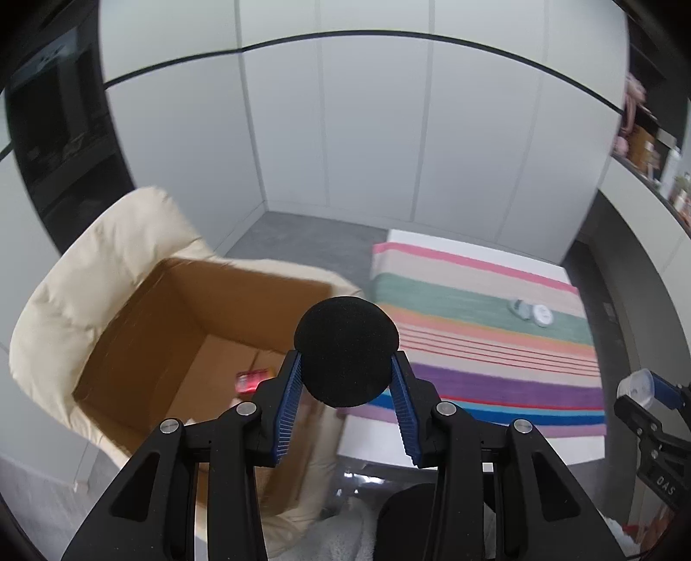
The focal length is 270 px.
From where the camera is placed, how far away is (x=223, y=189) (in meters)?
1.163

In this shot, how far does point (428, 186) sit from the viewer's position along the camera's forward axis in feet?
3.779

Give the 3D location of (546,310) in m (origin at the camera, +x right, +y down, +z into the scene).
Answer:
(0.459, 0.041, 0.473)

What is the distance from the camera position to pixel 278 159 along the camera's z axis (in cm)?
129.4

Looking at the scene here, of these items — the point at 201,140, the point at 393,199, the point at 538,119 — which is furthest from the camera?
the point at 393,199

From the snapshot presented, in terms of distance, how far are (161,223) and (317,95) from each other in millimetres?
961

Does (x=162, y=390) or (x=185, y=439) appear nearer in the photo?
(x=185, y=439)

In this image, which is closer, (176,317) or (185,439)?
(185,439)

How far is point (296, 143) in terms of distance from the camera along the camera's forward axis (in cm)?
118.9

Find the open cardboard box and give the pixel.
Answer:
(173,328)

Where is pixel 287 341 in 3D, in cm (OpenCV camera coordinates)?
(-9.6, 8.6, 44.2)

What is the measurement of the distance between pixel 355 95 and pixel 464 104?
469mm

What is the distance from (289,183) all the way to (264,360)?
1190mm

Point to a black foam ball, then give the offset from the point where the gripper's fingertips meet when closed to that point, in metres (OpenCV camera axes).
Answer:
(346, 352), offset (0.001, -0.007, -0.011)

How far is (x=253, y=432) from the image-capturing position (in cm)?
6.9

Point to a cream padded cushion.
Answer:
[87, 281]

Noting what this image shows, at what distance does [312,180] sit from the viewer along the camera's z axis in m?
1.337

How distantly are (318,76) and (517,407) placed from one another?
1.344 meters

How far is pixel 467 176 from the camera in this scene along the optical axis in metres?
1.039

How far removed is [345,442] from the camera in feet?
1.140
